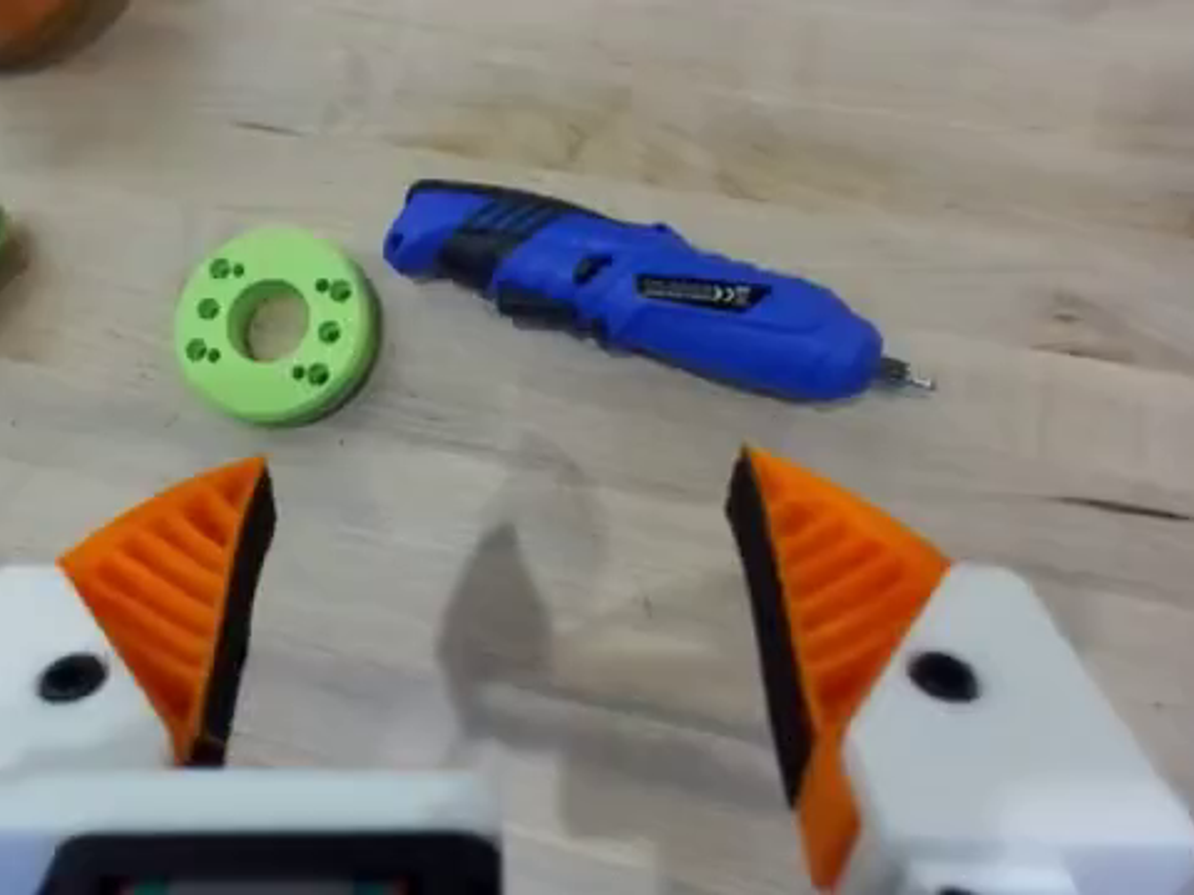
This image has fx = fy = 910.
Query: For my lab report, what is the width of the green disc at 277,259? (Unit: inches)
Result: 3.5
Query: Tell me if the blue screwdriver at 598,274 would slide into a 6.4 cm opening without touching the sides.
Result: yes
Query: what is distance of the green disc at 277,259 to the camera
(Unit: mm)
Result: 404
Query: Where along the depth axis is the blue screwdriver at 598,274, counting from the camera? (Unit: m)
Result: 0.362
